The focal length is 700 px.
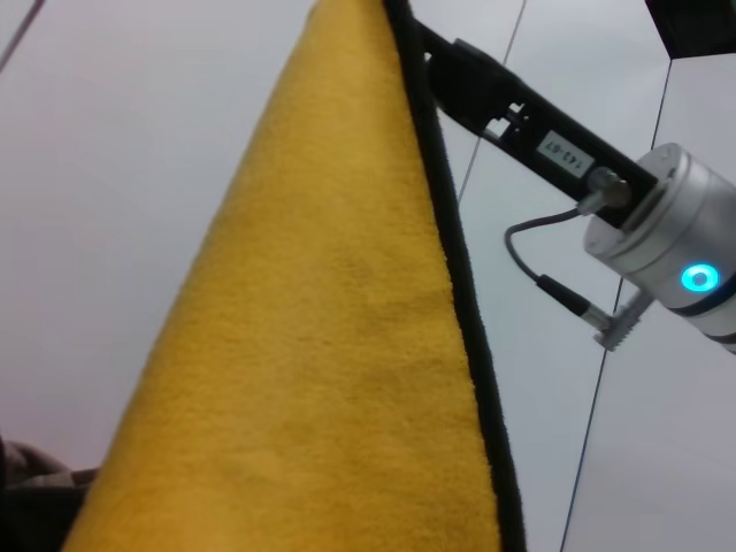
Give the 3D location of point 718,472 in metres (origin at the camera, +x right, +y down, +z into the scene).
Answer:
(0.419, 0.226, 0.828)

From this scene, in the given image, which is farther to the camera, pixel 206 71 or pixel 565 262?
pixel 565 262

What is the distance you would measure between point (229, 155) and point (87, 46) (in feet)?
0.38

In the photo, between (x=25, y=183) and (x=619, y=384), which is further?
(x=619, y=384)

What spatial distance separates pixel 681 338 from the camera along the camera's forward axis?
92.3 cm

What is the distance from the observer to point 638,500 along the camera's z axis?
2.810 feet

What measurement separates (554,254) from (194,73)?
20.73 inches

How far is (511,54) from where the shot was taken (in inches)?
30.47

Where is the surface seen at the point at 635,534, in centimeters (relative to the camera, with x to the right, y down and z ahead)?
(32.7, 30.3, 84.1)

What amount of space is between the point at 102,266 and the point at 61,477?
0.418ft

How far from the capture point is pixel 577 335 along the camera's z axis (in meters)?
0.91

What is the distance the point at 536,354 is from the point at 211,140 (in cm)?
49.7

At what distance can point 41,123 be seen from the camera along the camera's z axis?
411mm

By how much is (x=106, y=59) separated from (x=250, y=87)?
0.355 feet

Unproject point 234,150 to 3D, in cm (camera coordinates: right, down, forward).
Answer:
(-9.1, -9.3, 50.5)

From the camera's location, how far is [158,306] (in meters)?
0.46

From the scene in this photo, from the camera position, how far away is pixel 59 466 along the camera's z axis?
1.283 ft

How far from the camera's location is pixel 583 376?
0.92 meters

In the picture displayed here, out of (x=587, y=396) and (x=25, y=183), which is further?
(x=587, y=396)

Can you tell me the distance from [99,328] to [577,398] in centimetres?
66.4

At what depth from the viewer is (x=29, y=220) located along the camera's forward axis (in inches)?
15.90
